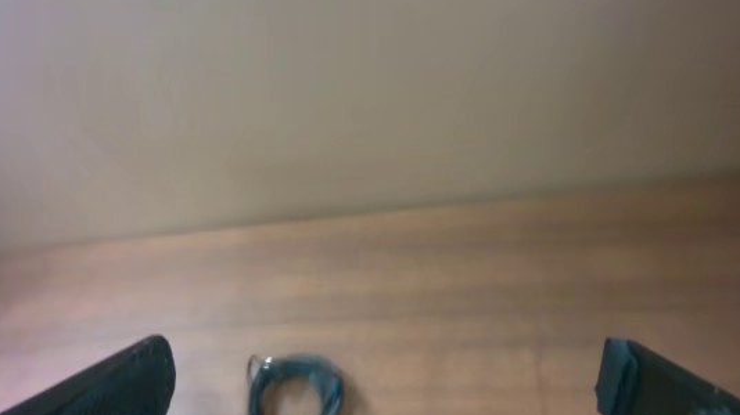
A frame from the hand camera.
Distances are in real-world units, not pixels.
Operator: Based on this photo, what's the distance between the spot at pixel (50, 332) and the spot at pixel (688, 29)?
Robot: ~97.3 centimeters
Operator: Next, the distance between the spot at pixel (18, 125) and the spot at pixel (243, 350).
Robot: ~54.8 centimeters
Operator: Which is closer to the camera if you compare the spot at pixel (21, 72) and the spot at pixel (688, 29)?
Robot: the spot at pixel (688, 29)
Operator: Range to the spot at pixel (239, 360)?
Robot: ~55.3 centimeters
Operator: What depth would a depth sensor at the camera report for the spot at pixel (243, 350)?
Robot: ~56.5 centimeters
